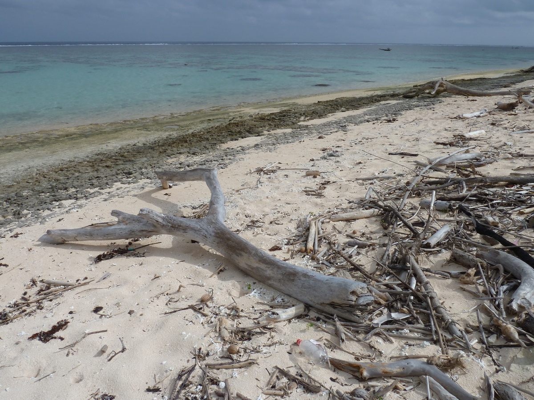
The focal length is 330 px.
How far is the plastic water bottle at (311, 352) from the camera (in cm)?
223.2
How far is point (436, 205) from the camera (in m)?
3.725
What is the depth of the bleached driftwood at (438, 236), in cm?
310.4
